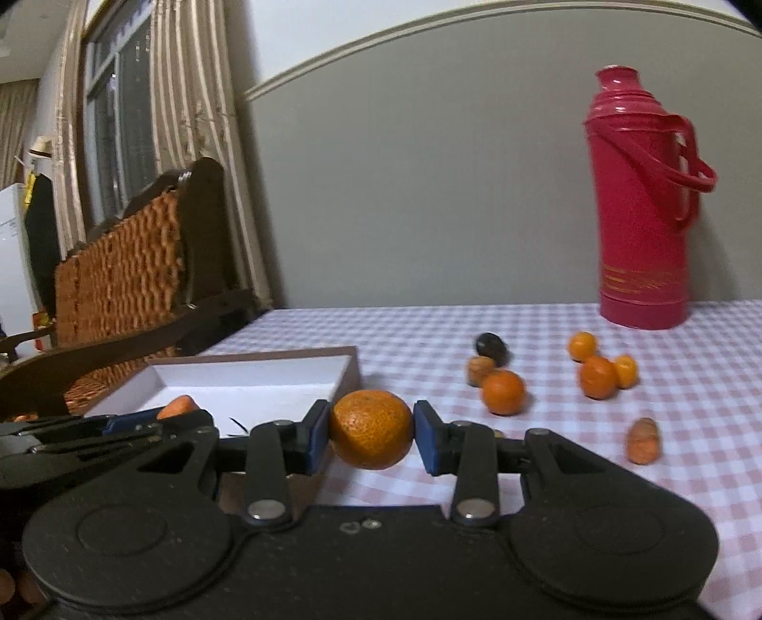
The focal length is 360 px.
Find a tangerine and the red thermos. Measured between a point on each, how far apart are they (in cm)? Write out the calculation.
Tangerine: at (373, 428), depth ≈ 12.1 cm
Red thermos: at (641, 205), depth ≈ 32.8 cm
Difference in the image plane ≈ 37.6 cm
Depth difference = 32.8 - 12.1 = 20.7 cm
Total distance = sqrt(difference in the image plane^2 + depth difference^2) = sqrt(37.6^2 + 20.7^2) = 42.9 cm
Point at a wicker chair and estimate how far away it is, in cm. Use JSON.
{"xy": [124, 291], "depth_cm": 82.7}
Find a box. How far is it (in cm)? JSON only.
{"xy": [248, 382], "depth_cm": 41.7}
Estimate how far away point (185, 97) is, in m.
0.681
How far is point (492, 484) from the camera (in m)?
0.064
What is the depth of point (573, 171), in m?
0.467
